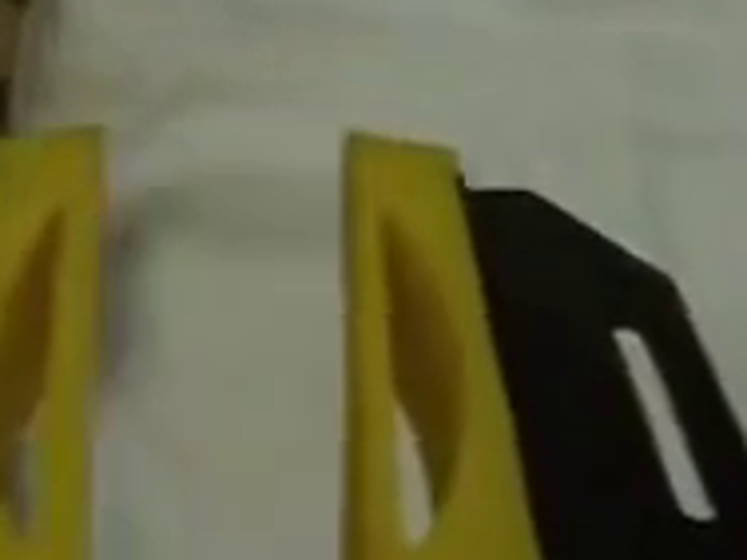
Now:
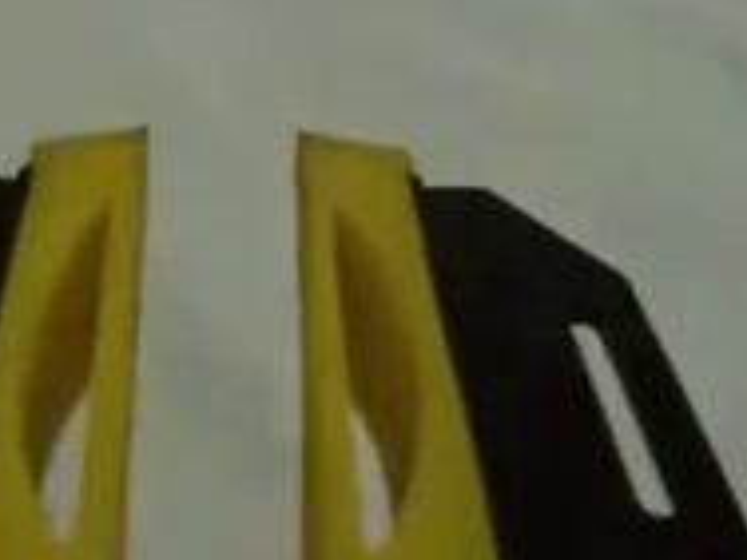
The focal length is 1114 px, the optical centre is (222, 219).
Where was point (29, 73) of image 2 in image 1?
out of view
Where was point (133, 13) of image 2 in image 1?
out of view
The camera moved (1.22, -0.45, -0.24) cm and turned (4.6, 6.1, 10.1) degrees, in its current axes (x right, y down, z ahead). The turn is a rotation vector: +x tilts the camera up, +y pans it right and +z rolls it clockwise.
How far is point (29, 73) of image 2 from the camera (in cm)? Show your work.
Match in image 1: out of view, so can't triangulate
Estimated depth ≈ 28.3 cm
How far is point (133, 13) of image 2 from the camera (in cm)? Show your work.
Match in image 1: out of view, so can't triangulate
Estimated depth ≈ 30.0 cm
